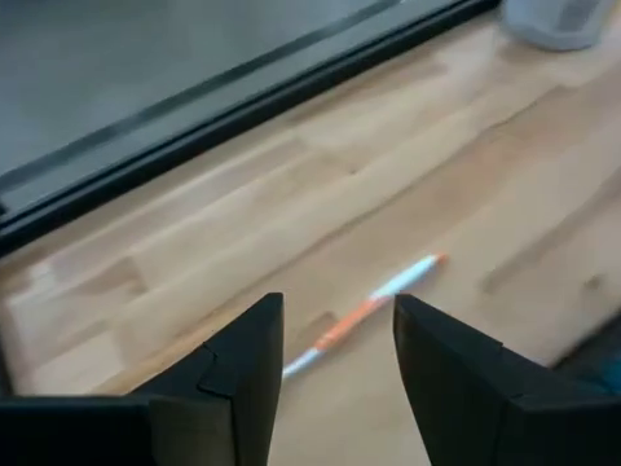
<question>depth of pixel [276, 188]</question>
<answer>34.7 cm</answer>
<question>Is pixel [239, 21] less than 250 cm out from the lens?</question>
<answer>yes</answer>
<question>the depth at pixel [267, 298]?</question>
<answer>10.4 cm</answer>
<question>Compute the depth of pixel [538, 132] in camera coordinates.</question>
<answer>37.4 cm</answer>
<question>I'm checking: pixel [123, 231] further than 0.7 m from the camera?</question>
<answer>no</answer>
